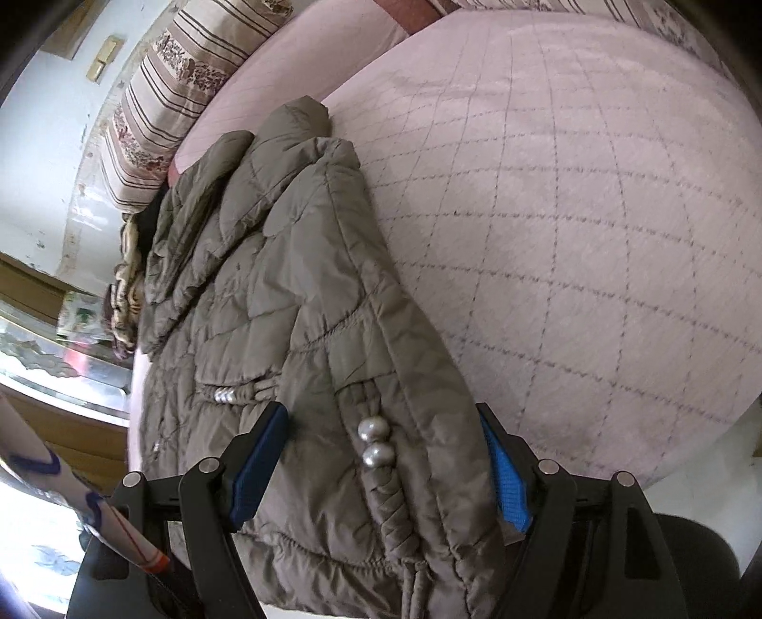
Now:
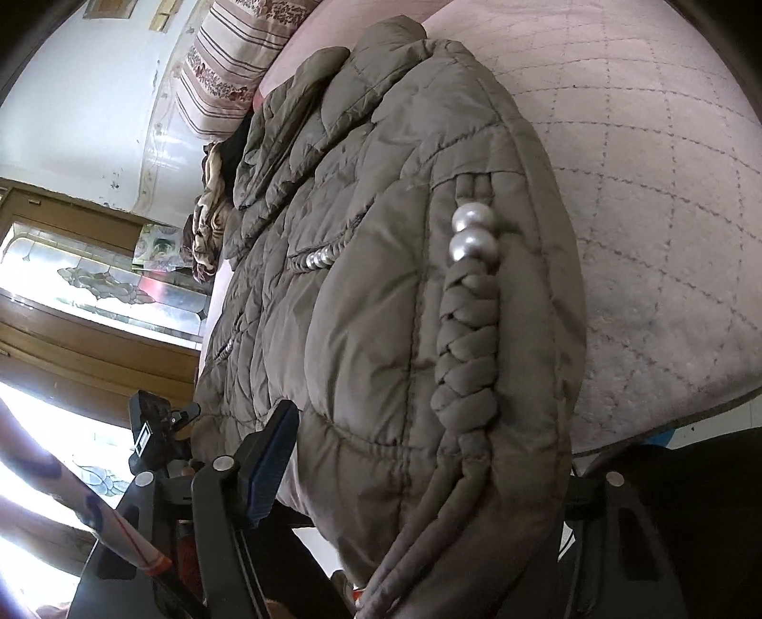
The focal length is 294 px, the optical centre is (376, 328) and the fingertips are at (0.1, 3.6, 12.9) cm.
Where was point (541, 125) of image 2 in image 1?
[413, 269]
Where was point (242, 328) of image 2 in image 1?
[165, 435]
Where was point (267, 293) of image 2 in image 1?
[183, 412]
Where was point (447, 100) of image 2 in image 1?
[315, 267]
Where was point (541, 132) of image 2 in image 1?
[412, 280]
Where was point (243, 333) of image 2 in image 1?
[166, 442]
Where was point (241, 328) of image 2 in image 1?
[164, 435]
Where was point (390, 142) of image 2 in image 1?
[274, 285]
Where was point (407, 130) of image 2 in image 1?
[289, 274]
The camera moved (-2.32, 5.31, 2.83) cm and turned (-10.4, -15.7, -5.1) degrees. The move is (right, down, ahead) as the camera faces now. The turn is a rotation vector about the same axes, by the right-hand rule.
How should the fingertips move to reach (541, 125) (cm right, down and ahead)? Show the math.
Match in image 1: (413, 269)
Lens distortion: too large to triangulate
Estimated depth ≈ 11.5 cm
Right of the camera ≈ 9.2 cm
Down from the camera ≈ -11.3 cm
From the fingertips = (right, down, depth) − fingertips = (9.2, -11.3, 11.5) − (0.1, 3.6, 12.9) = (9.1, -14.9, -1.4) cm
Between the fingers? no
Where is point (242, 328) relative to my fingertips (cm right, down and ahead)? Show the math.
Match in image 1: (165, 435)
Lens distortion: too large to triangulate
Estimated depth ≈ 30.4 cm
Right of the camera ≈ -15.1 cm
Down from the camera ≈ -0.1 cm
From the fingertips = (right, down, depth) − fingertips = (-15.1, -0.1, 30.4) − (0.1, 3.6, 12.9) = (-15.2, -3.7, 17.5) cm
Between the fingers? no
